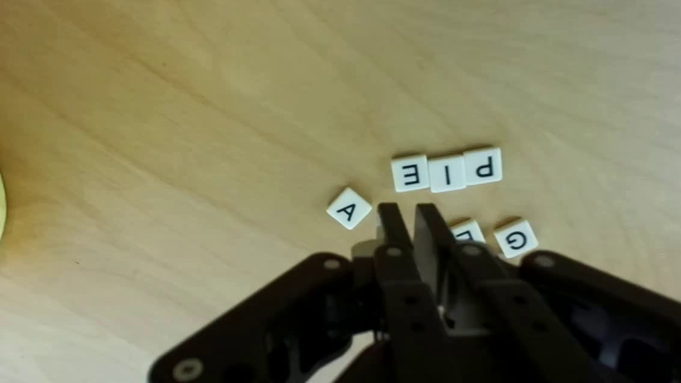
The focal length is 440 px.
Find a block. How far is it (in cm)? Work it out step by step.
Pixel: (349, 208)
Endpoints: (336, 198), (361, 219)
Apparent size = √((361 − 336)² + (219 − 198)²) = 33 px
Actual size ≈ 1.9 cm
Depth = focal length × actual size / apparent size = 440 × 1.9 / 33 = 25.3 cm
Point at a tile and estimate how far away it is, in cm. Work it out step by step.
Pixel: (481, 158)
Endpoints: (465, 168), (501, 163)
Apparent size = √((501 − 465)² + (168 − 163)²) = 36 px
Actual size ≈ 1.9 cm
Depth = focal length × actual size / apparent size = 440 × 1.9 / 36 = 23.2 cm
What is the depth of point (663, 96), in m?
0.22
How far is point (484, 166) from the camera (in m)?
0.23
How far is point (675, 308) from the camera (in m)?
0.10
